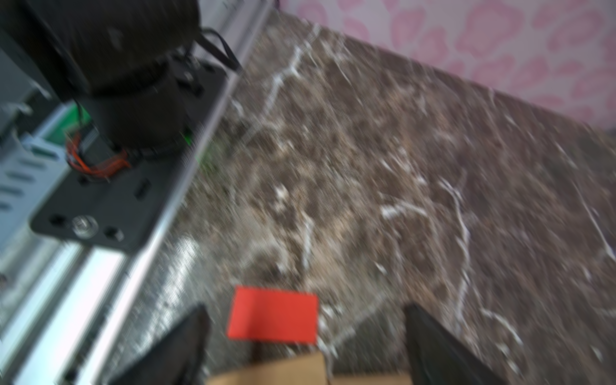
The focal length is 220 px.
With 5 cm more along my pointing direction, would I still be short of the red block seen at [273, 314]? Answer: no
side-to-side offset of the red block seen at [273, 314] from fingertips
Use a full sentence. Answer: To be in line with the red block seen at [273, 314], the fingertips should slide 2.4 cm left.
